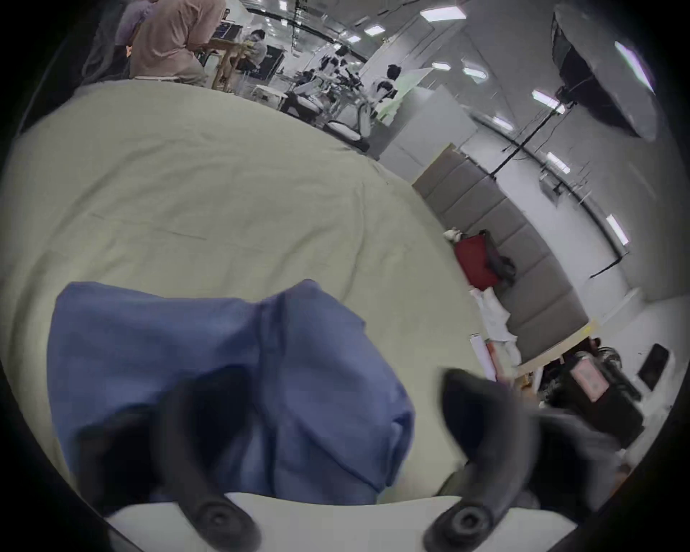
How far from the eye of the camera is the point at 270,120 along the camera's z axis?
48.7 cm

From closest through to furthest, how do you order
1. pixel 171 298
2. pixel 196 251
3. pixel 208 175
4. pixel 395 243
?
1. pixel 171 298
2. pixel 196 251
3. pixel 208 175
4. pixel 395 243

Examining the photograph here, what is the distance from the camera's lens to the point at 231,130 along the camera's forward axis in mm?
319

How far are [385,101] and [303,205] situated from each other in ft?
9.93

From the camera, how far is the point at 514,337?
1.865 ft

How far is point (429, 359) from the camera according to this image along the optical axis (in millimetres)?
271

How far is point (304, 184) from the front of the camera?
34.4cm

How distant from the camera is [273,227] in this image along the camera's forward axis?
9.12 inches

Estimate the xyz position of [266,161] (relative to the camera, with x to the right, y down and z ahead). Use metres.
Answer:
(-0.144, -0.210, 0.318)

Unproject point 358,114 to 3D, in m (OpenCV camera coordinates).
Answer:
(0.177, -2.269, 2.271)

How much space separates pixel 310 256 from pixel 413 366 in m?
0.19

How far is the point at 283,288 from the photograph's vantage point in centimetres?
19.3

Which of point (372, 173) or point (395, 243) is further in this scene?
point (372, 173)

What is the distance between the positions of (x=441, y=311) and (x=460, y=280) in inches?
11.61

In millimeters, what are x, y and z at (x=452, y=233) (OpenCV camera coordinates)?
(464, -188, 800)

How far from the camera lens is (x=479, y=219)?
0.78m

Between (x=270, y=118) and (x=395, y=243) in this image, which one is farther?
(x=270, y=118)

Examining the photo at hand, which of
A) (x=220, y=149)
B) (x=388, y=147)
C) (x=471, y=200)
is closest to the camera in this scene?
(x=220, y=149)

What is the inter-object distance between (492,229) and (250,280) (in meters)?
0.93

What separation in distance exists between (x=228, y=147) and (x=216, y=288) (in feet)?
0.93

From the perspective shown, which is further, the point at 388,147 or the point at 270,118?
the point at 388,147

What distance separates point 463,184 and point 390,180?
15.27 inches

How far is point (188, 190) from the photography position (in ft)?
0.59
